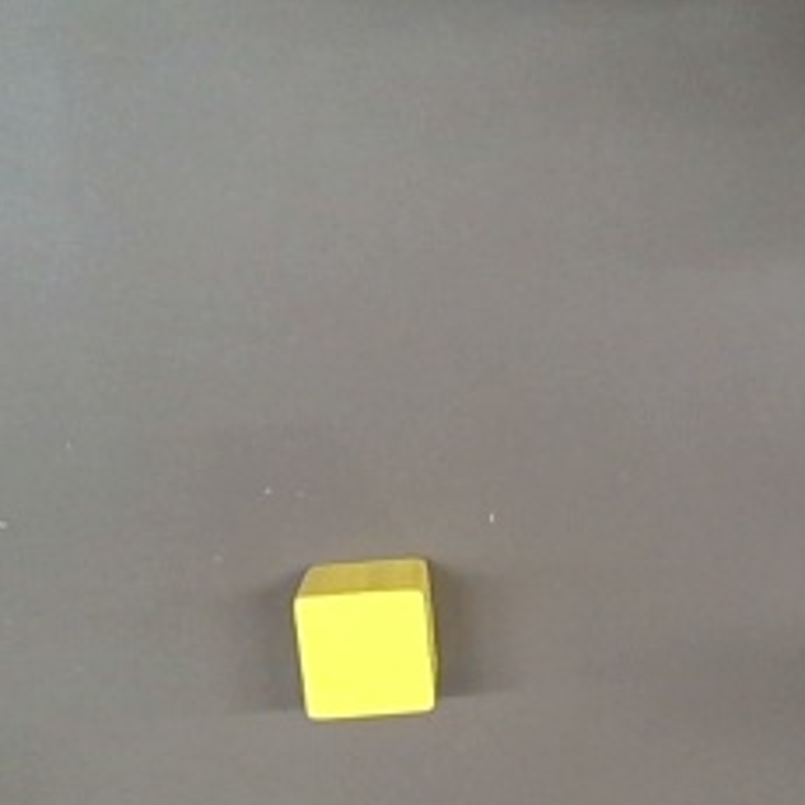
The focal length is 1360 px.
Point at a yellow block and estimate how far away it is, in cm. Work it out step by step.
Pixel: (362, 610)
Edges: (360, 565), (371, 716)
Span in pixels = √((371 − 360)² + (716 − 565)²) = 151 px
Physical span ≈ 5.8 cm
Depth = focal length × physical span / span in pixels = 1360 × 5.8 / 151 = 52.2 cm
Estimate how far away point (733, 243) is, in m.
0.534
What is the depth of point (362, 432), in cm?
54.7
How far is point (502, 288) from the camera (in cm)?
53.6
